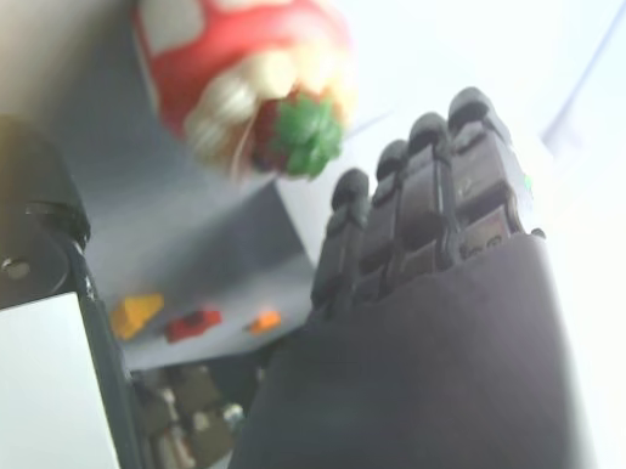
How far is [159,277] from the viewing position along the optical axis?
0.318 m

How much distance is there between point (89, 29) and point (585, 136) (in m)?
0.412

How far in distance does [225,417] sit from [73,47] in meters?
2.515

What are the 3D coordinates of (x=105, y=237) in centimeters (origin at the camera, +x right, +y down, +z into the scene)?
(-11.6, 0.2, 23.5)

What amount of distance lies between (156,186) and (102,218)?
34 mm

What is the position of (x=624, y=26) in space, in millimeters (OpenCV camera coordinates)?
(214, -144, 255)

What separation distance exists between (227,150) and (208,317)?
1.195ft

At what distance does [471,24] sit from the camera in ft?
0.639

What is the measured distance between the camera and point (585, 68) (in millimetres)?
304

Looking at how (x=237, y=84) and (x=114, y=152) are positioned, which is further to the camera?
(x=114, y=152)

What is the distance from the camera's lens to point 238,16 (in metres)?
0.106

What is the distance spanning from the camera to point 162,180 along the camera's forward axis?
207 millimetres

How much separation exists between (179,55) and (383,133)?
149 mm

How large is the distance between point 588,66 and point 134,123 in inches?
13.16

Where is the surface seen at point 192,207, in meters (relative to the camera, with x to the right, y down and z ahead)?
(-0.071, -0.016, 0.243)

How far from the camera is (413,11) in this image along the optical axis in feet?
0.561

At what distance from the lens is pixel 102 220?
0.219 m

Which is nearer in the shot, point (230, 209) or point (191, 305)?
point (230, 209)

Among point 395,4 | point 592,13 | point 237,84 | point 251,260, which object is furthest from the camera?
point 251,260

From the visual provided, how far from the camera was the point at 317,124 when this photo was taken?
0.108 metres

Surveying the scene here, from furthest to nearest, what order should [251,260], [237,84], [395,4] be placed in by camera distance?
[251,260]
[395,4]
[237,84]

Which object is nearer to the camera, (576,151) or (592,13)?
(592,13)

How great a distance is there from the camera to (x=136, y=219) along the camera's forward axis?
0.231 m
